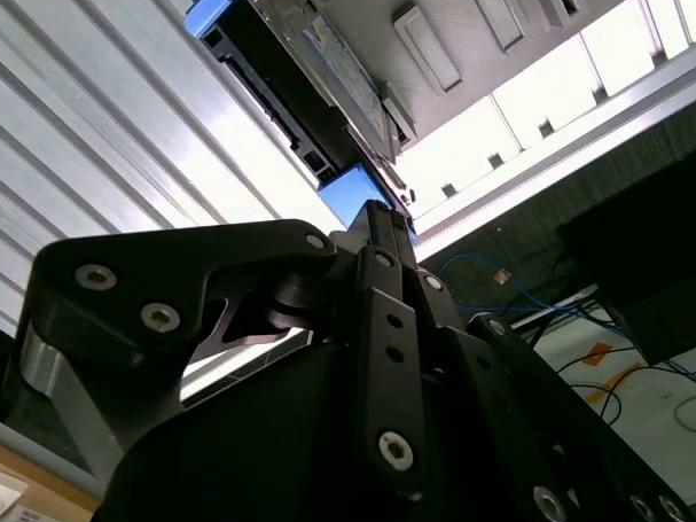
Prompt: How far back from the lens is the point at x=536, y=26 (centimetres)?
Response: 27.5

Prompt: How far back from the lens is the point at x=17, y=205 (centimetres)?
Response: 36.0

Prompt: How far back from the lens is the point at x=242, y=249 (centimetres)?
Response: 9.8

Prompt: How far back from the lens is the point at x=173, y=72 (centimetres)?
Response: 30.4

Prompt: How far back from the lens is the point at x=562, y=390 (centimetres)?
Response: 10.1

Prompt: How far back from the lens is the point at x=240, y=239 (centimetres)?
Response: 10.0

